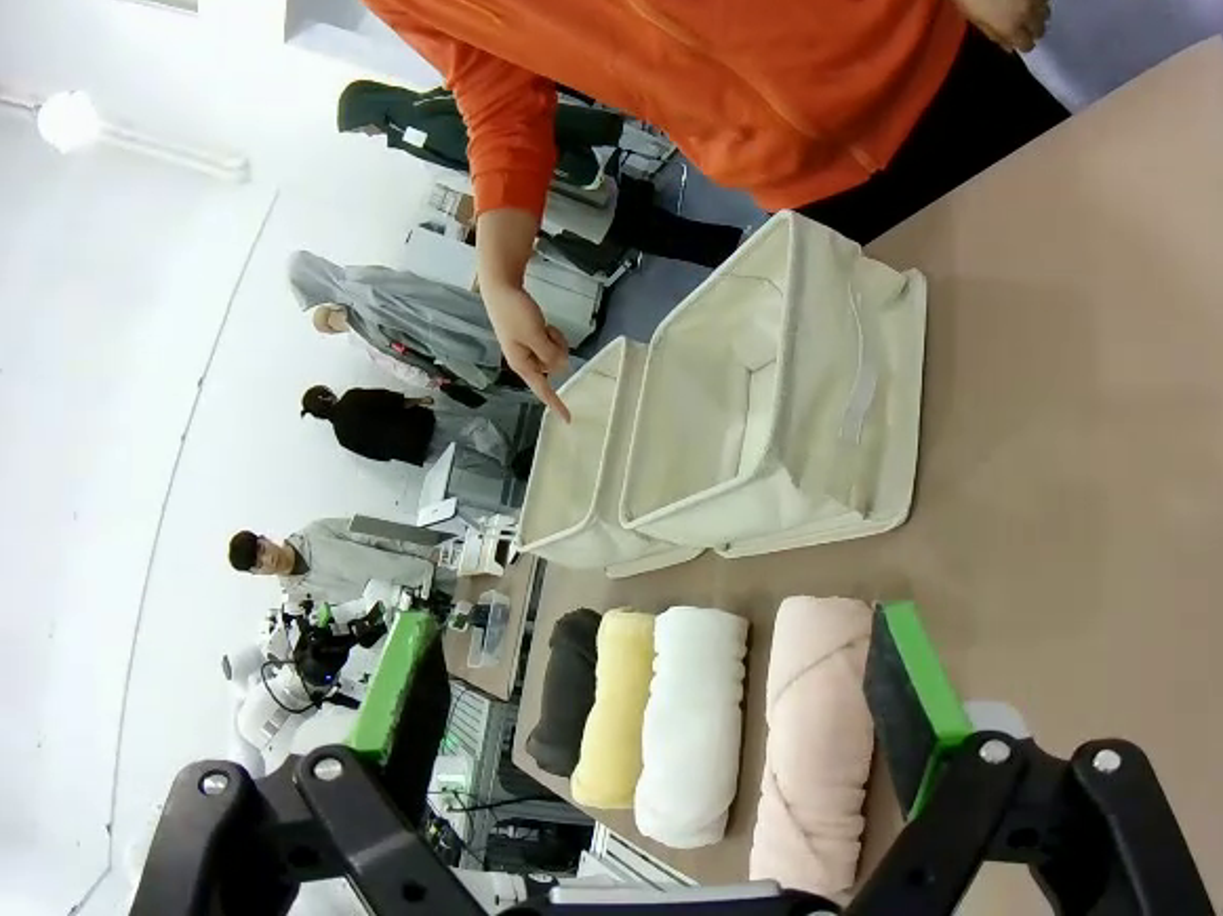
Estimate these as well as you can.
[request] Ignore everything else; how wide is the white towel at [691, 735]?
(A) 8 cm (B) 3 cm (C) 5 cm
[reply] A
[request] Can you estimate how far the yellow towel at [607, 773] is from the pale pink towel at [821, 735]?
(A) 16 cm (B) 33 cm (C) 69 cm
[reply] B
[request] The pale pink towel at [821, 735] — depth?
(A) 47 cm (B) 25 cm
[reply] A
[request] Is the yellow towel at [607, 773] or the white towel at [691, 735] the nearer one?
(A) the yellow towel (B) the white towel
[reply] B
